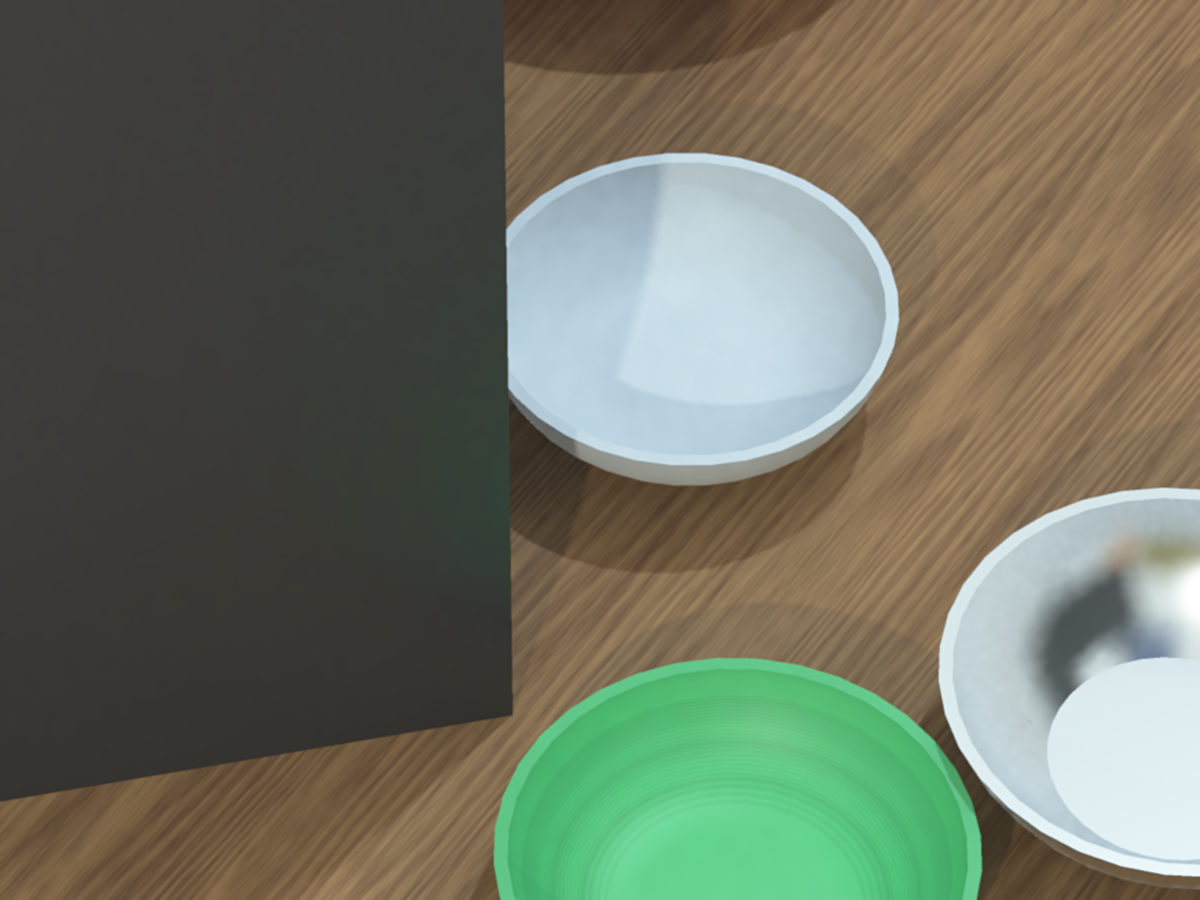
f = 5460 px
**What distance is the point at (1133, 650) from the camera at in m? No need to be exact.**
1.3 metres.

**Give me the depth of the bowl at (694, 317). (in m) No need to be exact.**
1.3 metres.

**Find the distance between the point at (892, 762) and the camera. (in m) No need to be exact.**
1.2 metres.

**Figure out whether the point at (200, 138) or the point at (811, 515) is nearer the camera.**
The point at (200, 138).

